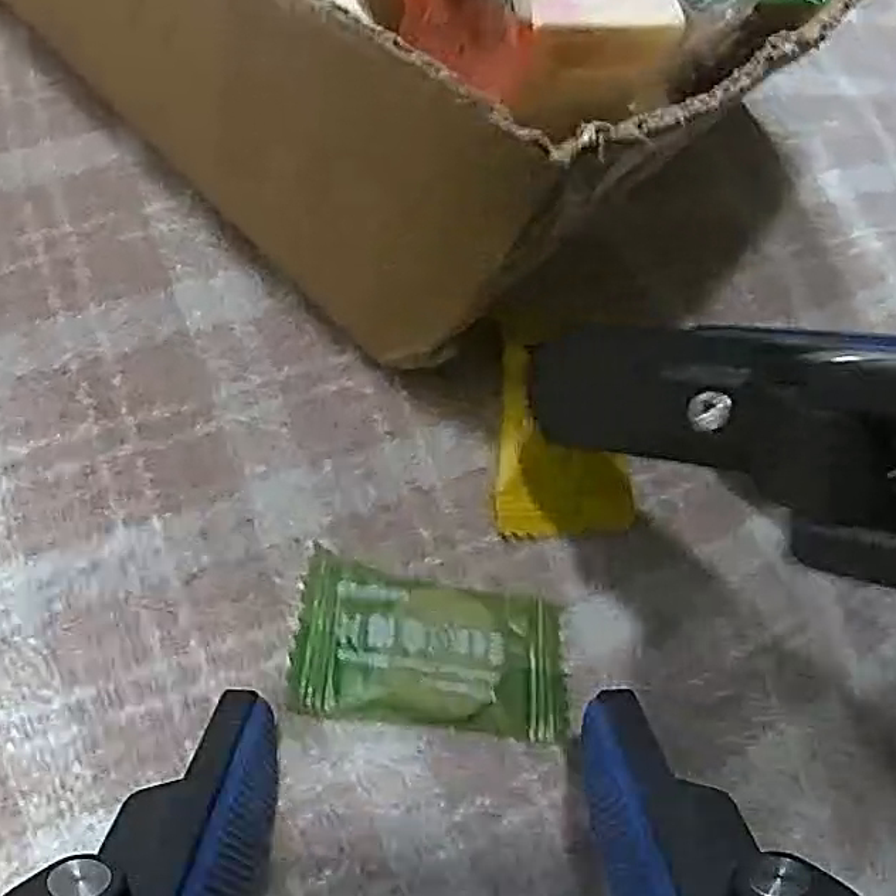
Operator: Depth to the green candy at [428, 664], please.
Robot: 5.4 inches
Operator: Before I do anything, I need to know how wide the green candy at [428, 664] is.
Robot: 0.9 inches
